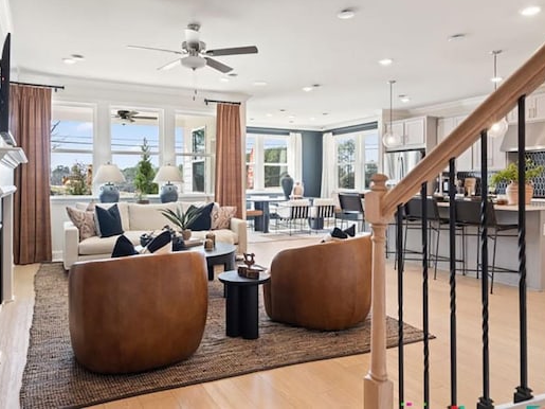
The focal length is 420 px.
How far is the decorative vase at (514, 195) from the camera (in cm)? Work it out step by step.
Edges: (505, 194), (533, 194)
Actual size ~ 31.3 cm
Size in the image = 533 - 505 = 28 px
Distance = focal length * actual size / size in the image = 420 * 31.3 / 28 = 469.5 cm
